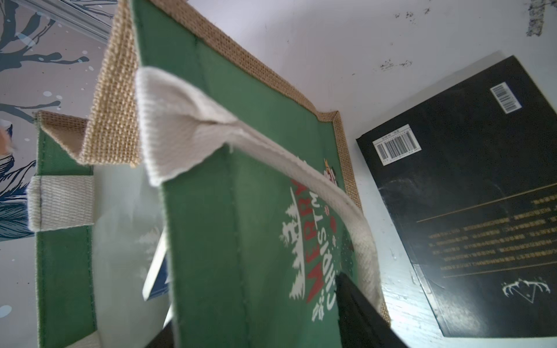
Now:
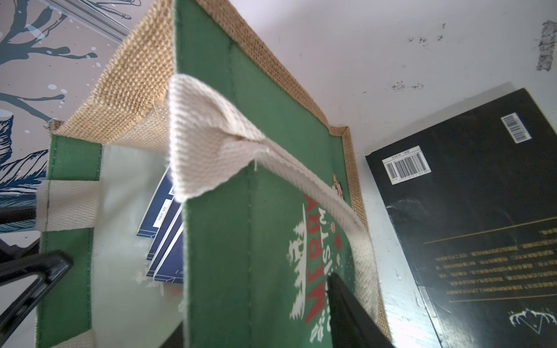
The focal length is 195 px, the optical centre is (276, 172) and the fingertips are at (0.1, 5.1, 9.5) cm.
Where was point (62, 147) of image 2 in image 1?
[51, 140]
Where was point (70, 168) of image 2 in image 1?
[61, 162]
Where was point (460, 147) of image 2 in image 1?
[450, 122]
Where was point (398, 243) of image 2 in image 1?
[391, 223]
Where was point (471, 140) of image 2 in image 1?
[460, 114]
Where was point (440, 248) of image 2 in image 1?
[433, 225]
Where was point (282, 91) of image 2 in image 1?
[259, 82]
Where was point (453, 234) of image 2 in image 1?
[445, 211]
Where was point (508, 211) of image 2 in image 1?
[498, 184]
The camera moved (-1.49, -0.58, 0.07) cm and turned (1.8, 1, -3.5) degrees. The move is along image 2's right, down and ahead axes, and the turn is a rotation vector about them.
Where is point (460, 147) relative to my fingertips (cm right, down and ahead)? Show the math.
In image 1: (450, 122)
Lens distortion: small
With the camera's turn undone = (450, 122) rotated by (-1.8, -1, 3.5) degrees = (445, 140)
Parallax in x = 445 - 460 = -15 px
Pixels from centre = 445 - 276 = 169 px
Depth = (focal length × move right - pixels from centre × move ahead) / parallax = (195 × (-1.49) - 169 × 0.07) / (-15) = (-290.55 - 11.83) / (-15) = -302.38 / (-15) = 20.2 cm
Right of the camera ≈ 19.1 cm
Down from the camera ≈ -2.4 cm
From the fingertips = (right, down, depth) - fingertips = (19.1, -2.4, 20.2) - (0.1, 5.1, 9.5) = (19.0, -7.5, 10.7) cm
Would closing now pinch that exact spot? no
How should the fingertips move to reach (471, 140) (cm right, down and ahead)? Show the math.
In image 1: (460, 114)
Lens distortion: small
With the camera's turn undone = (460, 114) rotated by (-1.8, -1, 3.5) degrees = (455, 132)
Parallax in x = 455 - 471 = -16 px
Pixels from centre = 455 - 276 = 179 px
Depth = (focal length × move right - pixels from centre × move ahead) / parallax = (195 × (-1.49) - 179 × 0.07) / (-16) = (-290.55 - 12.53) / (-16) = -303.08 / (-16) = 18.9 cm
Right of the camera ≈ 18.9 cm
Down from the camera ≈ -2.8 cm
From the fingertips = (right, down, depth) - fingertips = (18.9, -2.8, 18.9) - (0.1, 5.1, 9.5) = (18.8, -7.9, 9.4) cm
Would closing now pinch that exact spot? no
